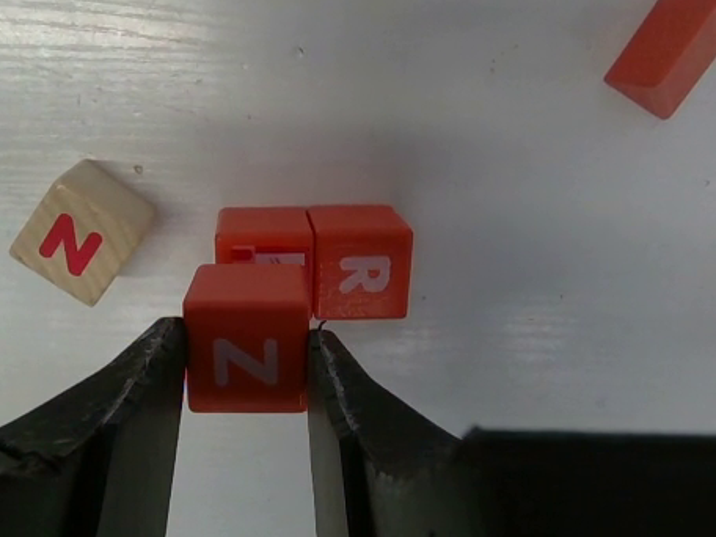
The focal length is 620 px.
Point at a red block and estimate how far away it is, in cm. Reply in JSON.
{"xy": [666, 58], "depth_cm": 17.7}
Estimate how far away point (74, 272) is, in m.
0.185
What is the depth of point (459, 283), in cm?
22.3
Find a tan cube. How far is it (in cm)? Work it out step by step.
Position in the image: (90, 220)
Endpoints: (50, 280), (117, 182)
Size in pixels = √((117 − 50)² + (280 − 182)²) = 119 px
Physical size ≈ 3.8 cm
Distance from the camera = focal length × physical size / size in pixels = 620 × 3.8 / 119 = 19.8 cm
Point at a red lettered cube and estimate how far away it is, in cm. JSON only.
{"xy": [247, 314], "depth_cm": 14.2}
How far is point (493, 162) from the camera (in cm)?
20.8
